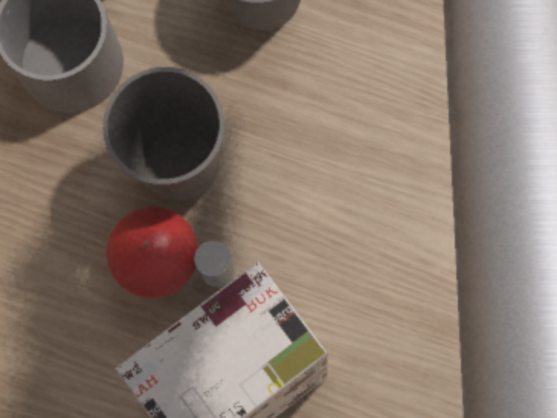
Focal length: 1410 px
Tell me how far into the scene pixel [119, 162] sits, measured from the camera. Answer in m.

approximately 0.865 m

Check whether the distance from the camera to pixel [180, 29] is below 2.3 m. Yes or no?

yes

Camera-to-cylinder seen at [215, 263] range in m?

approximately 0.909 m

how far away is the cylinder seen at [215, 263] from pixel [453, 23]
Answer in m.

approximately 0.526 m

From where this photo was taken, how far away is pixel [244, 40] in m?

approximately 0.990 m

